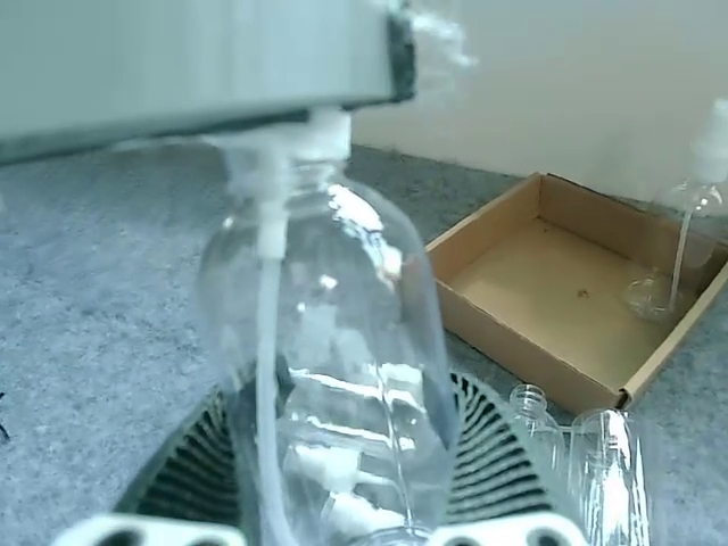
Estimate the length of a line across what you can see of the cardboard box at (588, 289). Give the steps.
Actual size: about 16.1 cm
Edges: (474, 212), (674, 347)
Apparent size = sqrt((674 - 474)^2 + (347 - 212)^2) = 241 px
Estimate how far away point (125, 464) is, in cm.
29.0
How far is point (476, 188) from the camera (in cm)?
48.1
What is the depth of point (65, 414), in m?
0.319
